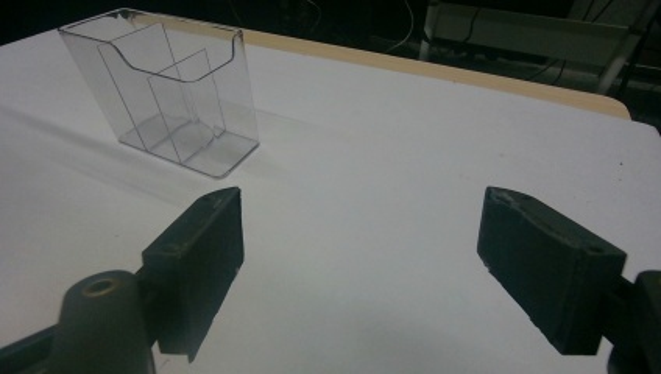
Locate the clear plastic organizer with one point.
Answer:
(164, 89)

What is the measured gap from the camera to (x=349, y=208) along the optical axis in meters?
0.26

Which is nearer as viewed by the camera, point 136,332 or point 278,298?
point 136,332

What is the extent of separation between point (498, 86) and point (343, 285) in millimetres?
363

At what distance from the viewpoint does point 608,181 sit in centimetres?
28.0

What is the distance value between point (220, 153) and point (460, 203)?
19.3cm

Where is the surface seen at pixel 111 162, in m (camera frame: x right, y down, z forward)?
(-0.190, -0.020, 0.292)

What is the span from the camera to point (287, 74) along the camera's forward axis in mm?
415

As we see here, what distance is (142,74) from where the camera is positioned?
23.0 cm

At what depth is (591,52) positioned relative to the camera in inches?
52.06

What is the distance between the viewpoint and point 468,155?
0.30m

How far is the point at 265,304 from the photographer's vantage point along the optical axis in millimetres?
200

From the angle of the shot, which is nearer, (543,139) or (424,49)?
(543,139)

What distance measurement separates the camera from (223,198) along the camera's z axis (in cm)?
8.6

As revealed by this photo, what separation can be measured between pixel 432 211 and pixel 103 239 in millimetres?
236

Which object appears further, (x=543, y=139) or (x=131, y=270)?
(x=543, y=139)

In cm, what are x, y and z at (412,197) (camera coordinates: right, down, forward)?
(6.4, 0.8, 26.4)

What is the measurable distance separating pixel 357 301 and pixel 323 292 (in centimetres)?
2.1
